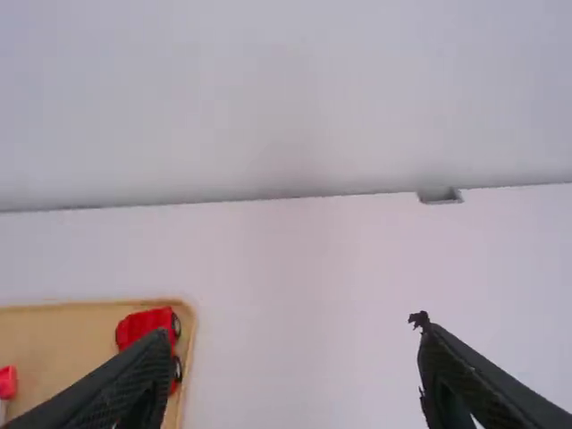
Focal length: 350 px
The estimated distance from the surface at (x=455, y=326) to the surface at (x=361, y=182) is 26.0 centimetres.
Seen from the camera, the surface at (x=543, y=267) lies at a depth of 44.1 centimetres.
Between the surface at (x=19, y=271) and the surface at (x=543, y=267), the distance is 67.9 centimetres.
Relative to the camera, the surface at (x=455, y=326) sits at a depth of 38.7 centimetres.
The distance from the camera to the surface at (x=19, y=271) comes out to 45.2 centimetres.
